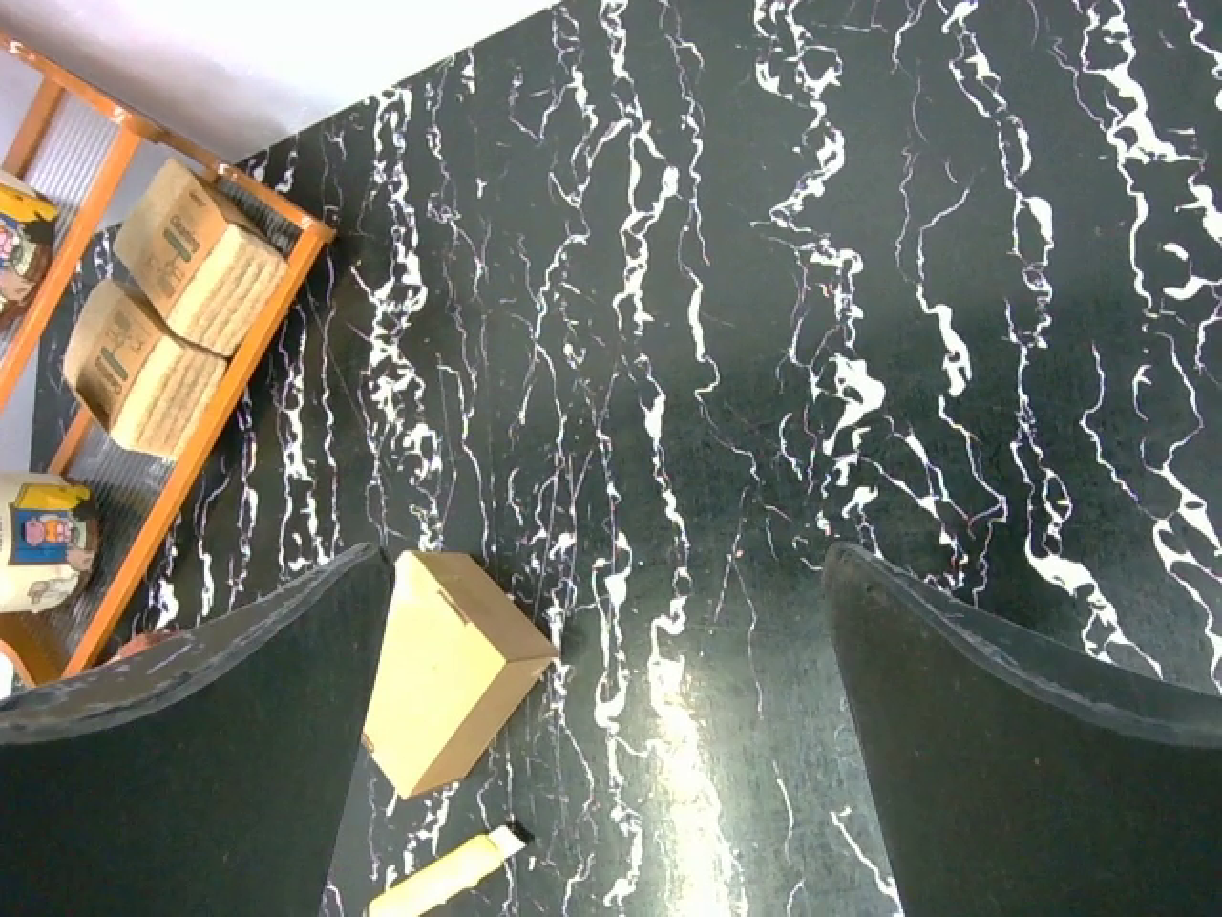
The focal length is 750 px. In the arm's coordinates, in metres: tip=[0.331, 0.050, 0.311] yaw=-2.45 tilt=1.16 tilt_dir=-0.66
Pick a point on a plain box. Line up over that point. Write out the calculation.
Plain box: at (464, 654)
Spot straight below the gripper: (861, 614)
Offset right in the picture ~ -0.217 m
Offset up in the picture ~ -0.019 m
Picture right, in the arm's axes = (cos(yaw), sin(yaw)) = (cos(-2.45), sin(-2.45)) = (-0.770, -0.638)
Picture up, in the arm's axes = (-sin(yaw), cos(yaw)) = (0.638, -0.770)
Move = offset right * picture right + offset up * picture up = -0.217 * (-0.770, -0.638) + (-0.019) * (0.638, -0.770) = (0.155, 0.153) m
Goal = tip + move = (0.331, 0.050) + (0.155, 0.153) = (0.486, 0.203) m
Distance to move = sqrt(0.155**2 + 0.153**2) = 0.218 m
Already lined up (within 0.02 m)? 0.218 >= 0.02, so no
